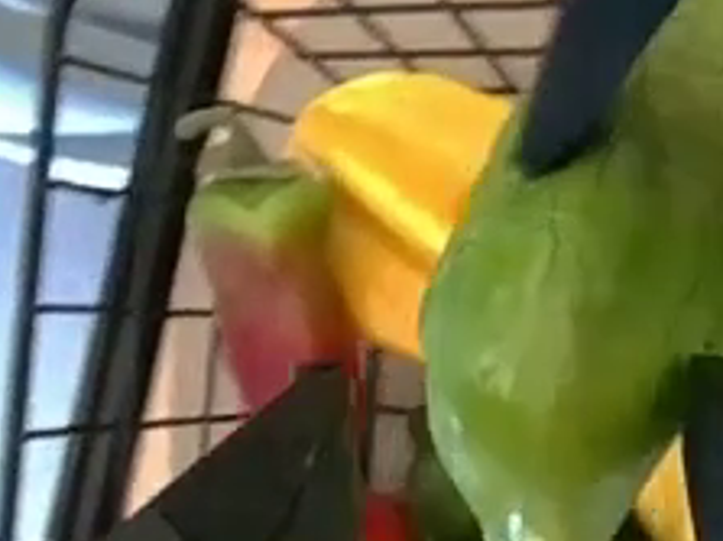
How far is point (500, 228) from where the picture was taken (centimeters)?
10.8
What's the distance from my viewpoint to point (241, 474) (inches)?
3.1
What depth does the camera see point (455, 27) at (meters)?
0.328
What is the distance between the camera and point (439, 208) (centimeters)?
24.2
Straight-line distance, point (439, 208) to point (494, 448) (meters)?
0.144
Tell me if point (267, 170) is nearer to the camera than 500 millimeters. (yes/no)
Yes
